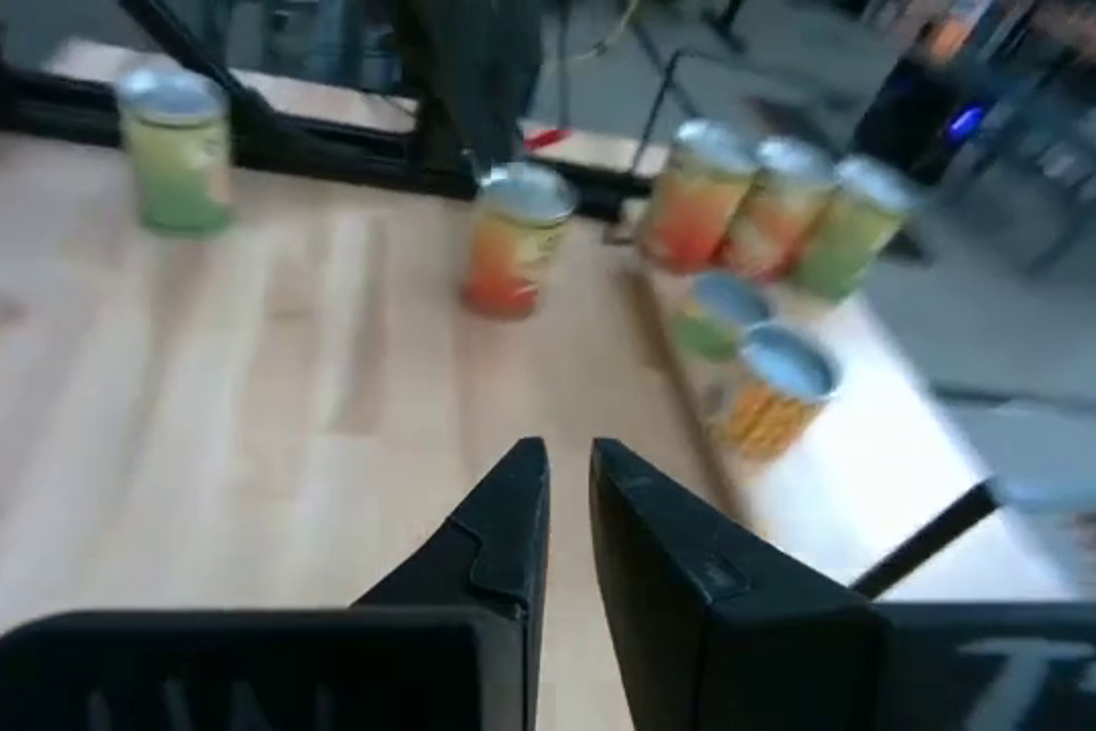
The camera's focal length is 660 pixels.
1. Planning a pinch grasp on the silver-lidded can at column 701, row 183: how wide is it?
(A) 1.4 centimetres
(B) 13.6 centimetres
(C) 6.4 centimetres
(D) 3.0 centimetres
C
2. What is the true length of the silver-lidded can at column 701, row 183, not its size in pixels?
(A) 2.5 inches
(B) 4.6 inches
B
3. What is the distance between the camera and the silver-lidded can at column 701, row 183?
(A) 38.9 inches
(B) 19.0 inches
B
